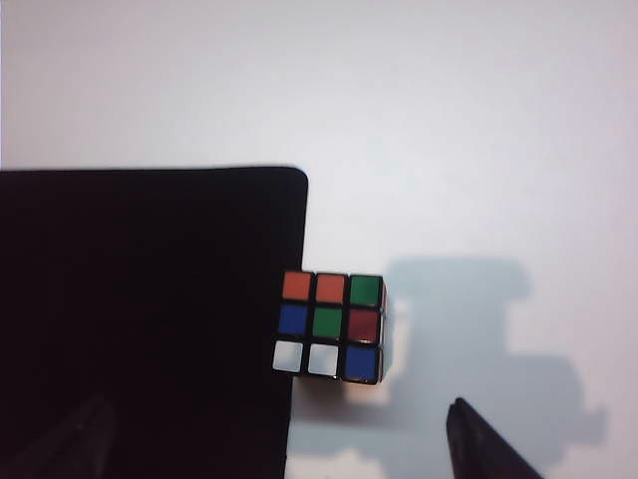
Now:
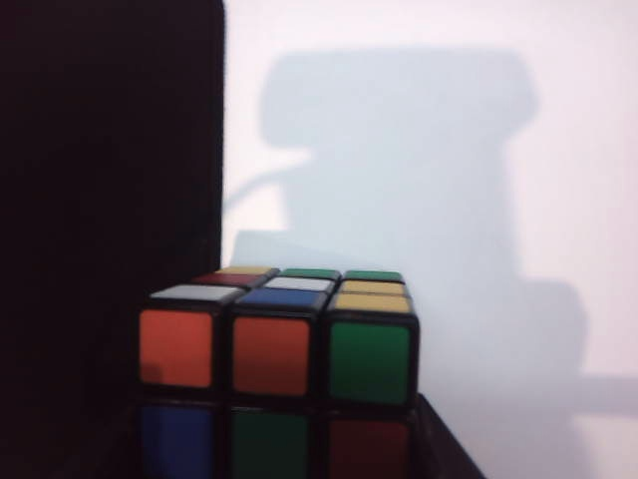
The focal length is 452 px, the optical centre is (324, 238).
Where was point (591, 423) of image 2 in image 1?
[488, 371]
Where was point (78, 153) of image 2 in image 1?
[245, 239]
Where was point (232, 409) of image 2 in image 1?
[317, 310]
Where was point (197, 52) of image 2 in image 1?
[301, 198]
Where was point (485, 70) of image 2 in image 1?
[425, 206]
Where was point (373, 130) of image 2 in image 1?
[377, 230]
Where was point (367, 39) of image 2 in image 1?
[374, 193]
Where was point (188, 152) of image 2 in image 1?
[294, 238]
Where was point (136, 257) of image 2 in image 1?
[266, 285]
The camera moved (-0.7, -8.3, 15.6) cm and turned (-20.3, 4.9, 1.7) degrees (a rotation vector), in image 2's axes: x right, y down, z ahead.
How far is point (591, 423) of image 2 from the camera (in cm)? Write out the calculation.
Same point in image 1: (488, 371)
Lens distortion: small
With the camera's turn undone = (488, 371) rotated by (20.3, -4.9, -1.7) degrees = (441, 202)
Disparity in y = 202 - 423 = -221 px
Pixels from centre = 202 - 238 = -36 px
Depth = (focal length * move down - pixels from centre * move ahead) / disparity = (452 * (-8.3) - (-36) * 15.6) / (-221) = (-3751.6 - (-561.6)) / (-221) = -3190 / (-221) = 14.4 cm
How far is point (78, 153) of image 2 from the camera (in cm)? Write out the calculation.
Same point in image 1: (245, 239)
Lens distortion: small
With the camera's turn undone = (245, 239) rotated by (20.3, -4.9, -1.7) degrees = (195, 73)
Disparity in x = 195 - 78 = 117 px
Pixels from centre = 195 - 324 = -129 px
Depth = (focal length * move right - pixels from centre * move ahead) / disparity = (452 * (-0.7) - (-129) * 15.6) / 117 = (-316.4 - (-2012.4)) / 117 = 1696 / 117 = 14.5 cm
